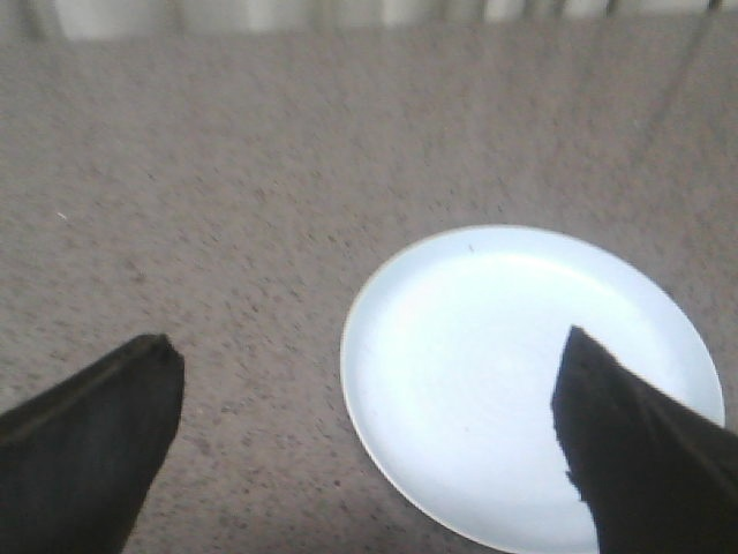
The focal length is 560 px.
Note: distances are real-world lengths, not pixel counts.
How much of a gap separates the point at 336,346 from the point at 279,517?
0.298 ft

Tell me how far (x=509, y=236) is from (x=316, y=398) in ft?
0.50

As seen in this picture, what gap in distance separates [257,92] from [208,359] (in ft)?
0.84

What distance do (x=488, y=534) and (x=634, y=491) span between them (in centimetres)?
17.7

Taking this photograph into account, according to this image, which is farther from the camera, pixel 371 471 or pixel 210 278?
pixel 210 278

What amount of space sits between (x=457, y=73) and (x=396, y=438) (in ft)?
1.12

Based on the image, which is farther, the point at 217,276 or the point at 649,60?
the point at 649,60

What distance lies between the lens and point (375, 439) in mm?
264

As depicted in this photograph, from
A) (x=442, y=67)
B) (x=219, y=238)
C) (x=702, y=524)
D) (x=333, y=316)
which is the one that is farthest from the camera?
(x=442, y=67)

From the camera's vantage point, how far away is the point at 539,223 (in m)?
0.38

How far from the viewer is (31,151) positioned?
41.9cm

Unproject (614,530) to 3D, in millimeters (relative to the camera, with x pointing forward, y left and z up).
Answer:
(86, -37, -42)

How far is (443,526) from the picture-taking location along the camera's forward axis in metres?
0.25

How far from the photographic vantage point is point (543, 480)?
264 millimetres

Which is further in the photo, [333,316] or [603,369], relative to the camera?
[333,316]

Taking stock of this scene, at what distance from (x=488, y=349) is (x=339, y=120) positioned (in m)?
0.23

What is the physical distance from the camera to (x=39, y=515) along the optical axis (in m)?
0.07

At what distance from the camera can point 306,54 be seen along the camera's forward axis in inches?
20.46

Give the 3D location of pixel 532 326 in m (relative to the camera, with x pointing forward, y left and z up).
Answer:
(0.320, -0.092, -0.042)

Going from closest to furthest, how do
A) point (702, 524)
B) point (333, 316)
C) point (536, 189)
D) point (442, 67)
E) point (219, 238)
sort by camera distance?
1. point (702, 524)
2. point (333, 316)
3. point (219, 238)
4. point (536, 189)
5. point (442, 67)

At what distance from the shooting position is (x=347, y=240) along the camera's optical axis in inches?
14.31

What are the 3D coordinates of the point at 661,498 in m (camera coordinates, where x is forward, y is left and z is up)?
(0.075, -0.038, -0.032)

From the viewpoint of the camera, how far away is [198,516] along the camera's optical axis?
25.1 centimetres
